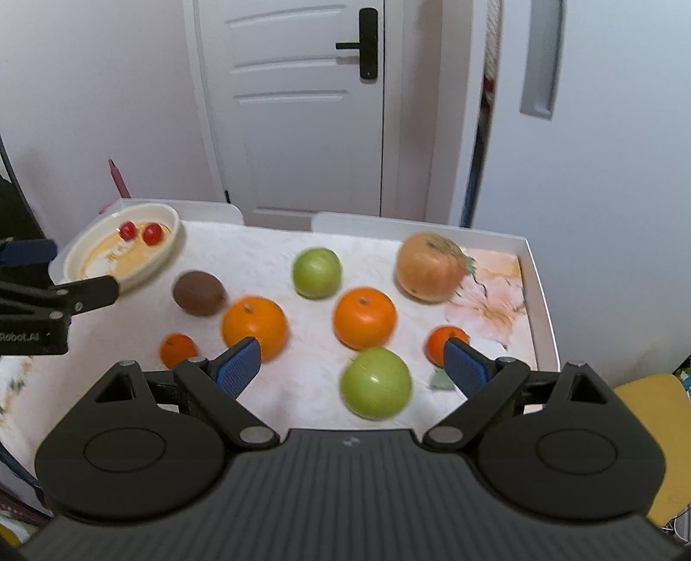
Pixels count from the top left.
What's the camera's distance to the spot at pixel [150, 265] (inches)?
13.4

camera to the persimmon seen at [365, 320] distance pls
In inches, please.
10.6

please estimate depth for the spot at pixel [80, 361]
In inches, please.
10.3

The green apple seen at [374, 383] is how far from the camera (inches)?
8.5

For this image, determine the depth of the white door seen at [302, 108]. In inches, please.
45.0

